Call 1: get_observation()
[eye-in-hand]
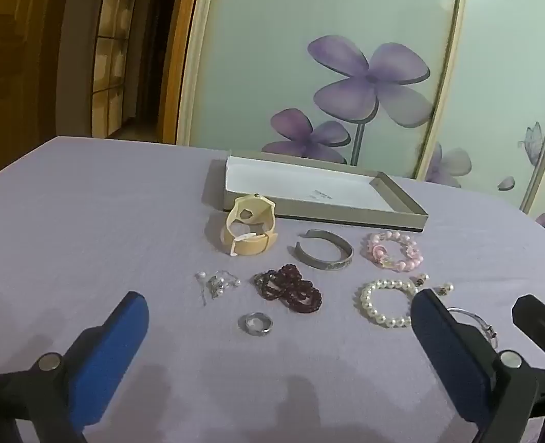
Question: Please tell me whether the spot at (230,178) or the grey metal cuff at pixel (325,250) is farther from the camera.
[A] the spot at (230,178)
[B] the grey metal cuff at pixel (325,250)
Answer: A

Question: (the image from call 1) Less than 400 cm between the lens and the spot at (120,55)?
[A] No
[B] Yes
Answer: B

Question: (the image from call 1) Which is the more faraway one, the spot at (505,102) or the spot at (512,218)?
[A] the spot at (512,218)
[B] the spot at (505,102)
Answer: B

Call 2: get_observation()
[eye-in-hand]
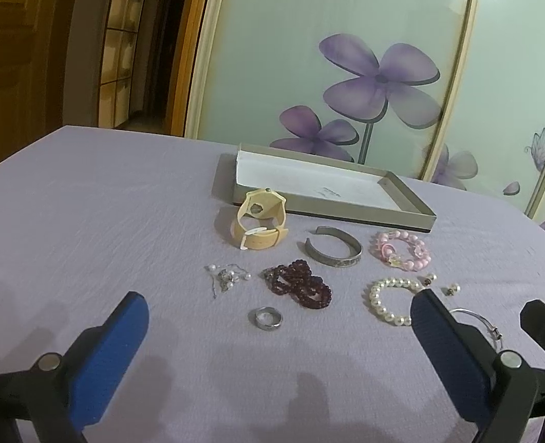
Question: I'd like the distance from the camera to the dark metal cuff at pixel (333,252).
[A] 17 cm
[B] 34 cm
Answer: B

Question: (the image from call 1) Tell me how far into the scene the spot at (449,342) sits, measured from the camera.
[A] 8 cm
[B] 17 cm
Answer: A

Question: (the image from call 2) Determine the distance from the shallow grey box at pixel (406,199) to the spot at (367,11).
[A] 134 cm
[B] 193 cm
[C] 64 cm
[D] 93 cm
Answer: C

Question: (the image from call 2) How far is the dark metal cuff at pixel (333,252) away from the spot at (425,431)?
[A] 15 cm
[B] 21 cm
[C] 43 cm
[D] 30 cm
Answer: B

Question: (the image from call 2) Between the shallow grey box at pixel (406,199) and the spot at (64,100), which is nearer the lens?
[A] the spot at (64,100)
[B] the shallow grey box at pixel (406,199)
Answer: B

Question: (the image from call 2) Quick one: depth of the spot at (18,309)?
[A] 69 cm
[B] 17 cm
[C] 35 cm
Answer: B

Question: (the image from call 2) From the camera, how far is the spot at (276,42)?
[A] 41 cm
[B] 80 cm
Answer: B

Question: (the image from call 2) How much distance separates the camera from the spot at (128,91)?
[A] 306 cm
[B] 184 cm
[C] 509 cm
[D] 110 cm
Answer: A

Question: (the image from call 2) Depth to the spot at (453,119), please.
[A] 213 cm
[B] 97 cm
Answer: B

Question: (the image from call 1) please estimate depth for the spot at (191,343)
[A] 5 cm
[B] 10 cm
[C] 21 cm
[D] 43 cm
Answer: C

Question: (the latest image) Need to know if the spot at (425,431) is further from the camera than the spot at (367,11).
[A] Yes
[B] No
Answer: B

